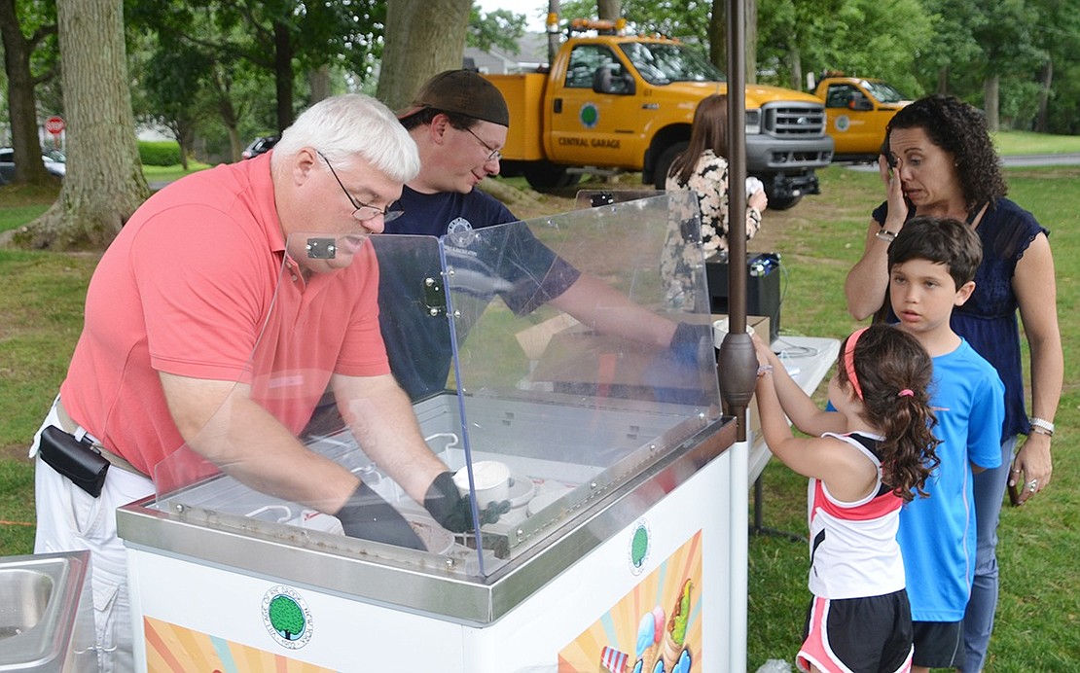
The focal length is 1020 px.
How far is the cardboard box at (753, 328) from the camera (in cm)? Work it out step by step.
Endpoints: (713, 332), (770, 327)
Actual size ≈ 19.3 cm
Size in pixels = √((770 - 713)² + (332 - 327)²) = 57 px
Depth = focal length × actual size / size in pixels = 1020 × 19.3 / 57 = 345.4 cm
